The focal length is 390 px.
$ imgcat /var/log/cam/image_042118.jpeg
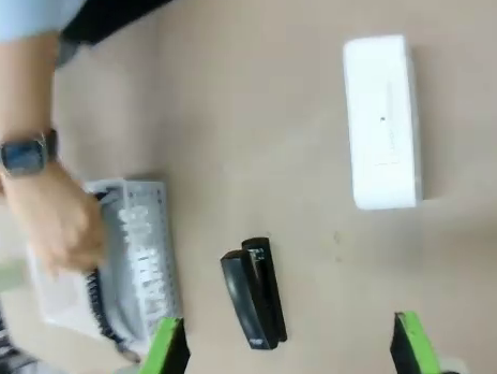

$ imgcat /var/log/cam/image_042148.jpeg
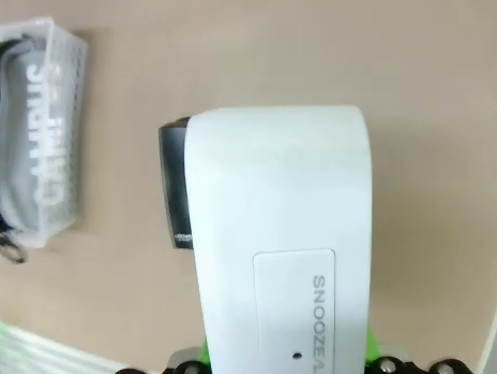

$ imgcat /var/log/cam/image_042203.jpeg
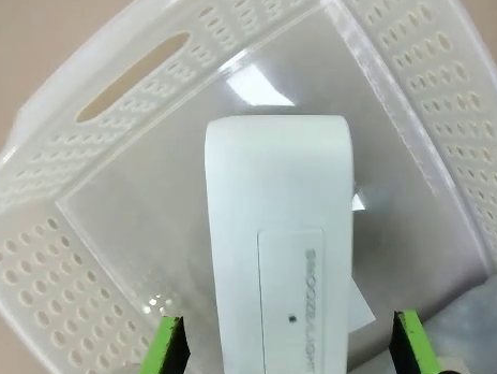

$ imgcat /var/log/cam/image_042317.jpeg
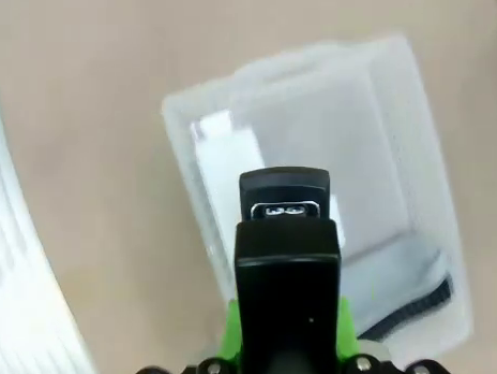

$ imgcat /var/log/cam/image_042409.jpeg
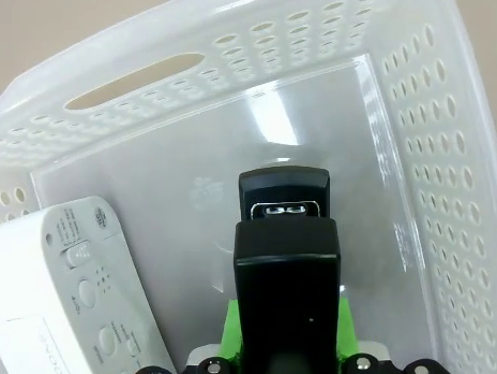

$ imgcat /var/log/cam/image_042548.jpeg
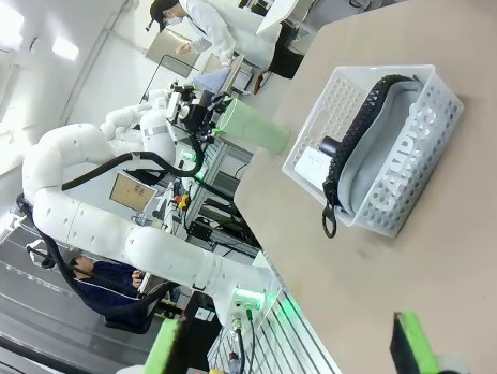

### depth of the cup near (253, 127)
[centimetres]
approximately 91.7 cm

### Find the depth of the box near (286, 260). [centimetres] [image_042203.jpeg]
approximately 13.2 cm

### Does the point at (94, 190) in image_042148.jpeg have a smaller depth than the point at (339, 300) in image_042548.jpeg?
yes

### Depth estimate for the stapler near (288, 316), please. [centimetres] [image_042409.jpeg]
approximately 10.9 cm

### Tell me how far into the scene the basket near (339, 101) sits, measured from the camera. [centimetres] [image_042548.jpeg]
approximately 67.2 cm

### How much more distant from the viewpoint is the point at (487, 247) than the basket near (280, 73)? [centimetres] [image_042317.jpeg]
approximately 9.1 cm

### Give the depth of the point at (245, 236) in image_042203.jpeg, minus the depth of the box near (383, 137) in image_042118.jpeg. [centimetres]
-14.1 cm

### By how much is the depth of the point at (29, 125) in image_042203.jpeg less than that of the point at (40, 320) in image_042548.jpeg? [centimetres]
341.7 cm

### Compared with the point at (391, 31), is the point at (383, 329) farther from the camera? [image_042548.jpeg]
no

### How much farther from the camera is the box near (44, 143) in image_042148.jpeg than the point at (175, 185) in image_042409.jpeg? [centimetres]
13.2 cm

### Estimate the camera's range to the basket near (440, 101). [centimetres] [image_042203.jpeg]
approximately 14.6 cm

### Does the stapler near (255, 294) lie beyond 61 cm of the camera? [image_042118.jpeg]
no

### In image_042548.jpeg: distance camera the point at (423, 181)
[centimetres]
approximately 44.2 cm

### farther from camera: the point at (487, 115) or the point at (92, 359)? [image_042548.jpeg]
the point at (92, 359)

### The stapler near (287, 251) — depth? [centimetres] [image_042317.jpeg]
approximately 10.8 cm

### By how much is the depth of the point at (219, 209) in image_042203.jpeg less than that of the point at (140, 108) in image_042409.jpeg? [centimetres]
3.7 cm

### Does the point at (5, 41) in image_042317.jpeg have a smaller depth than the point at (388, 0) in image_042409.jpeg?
no

